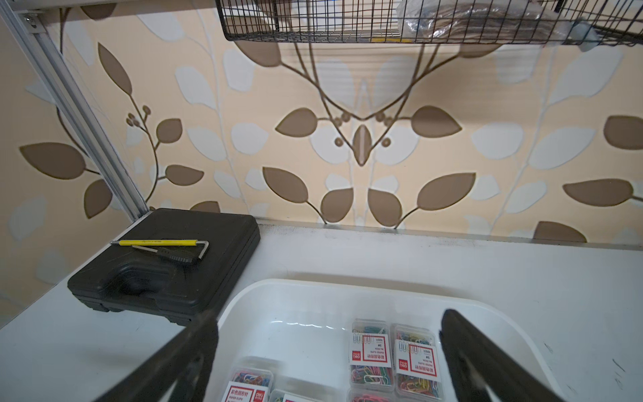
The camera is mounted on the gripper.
**Question:** What's the camera's distance to the black hard case at (167, 267)? No need to be exact. Don't use digits.
**Answer:** thirty-six centimetres

**Question:** Is the gap between the camera and the spot at pixel (93, 160) smaller than 90 centimetres? Write 1 for yes and 0 for no.
**Answer:** 1

**Question:** The spot at pixel (489, 255): more than 20 centimetres from the lens or not? Write 1 for yes and 0 for no.
**Answer:** 1

**Question:** between the spot at pixel (566, 135) and the spot at pixel (75, 124) which is further from camera
**Answer:** the spot at pixel (75, 124)

**Question:** Measure how far the spot at pixel (75, 124) and the black hard case at (167, 267) are from each other. No need to be exact. Don't use digits.
**Answer:** forty-one centimetres

